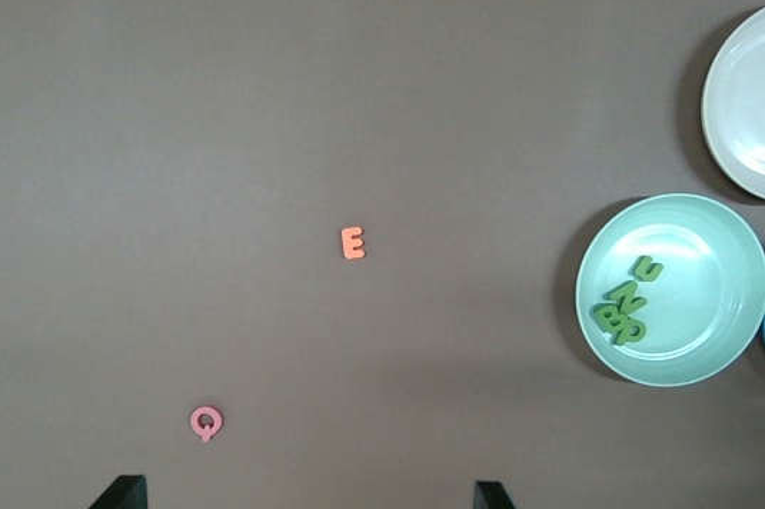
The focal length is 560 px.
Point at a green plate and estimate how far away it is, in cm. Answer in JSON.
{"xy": [677, 320], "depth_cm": 58.5}
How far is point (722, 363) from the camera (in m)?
0.568
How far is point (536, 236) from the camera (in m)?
0.580
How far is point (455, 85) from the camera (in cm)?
56.2
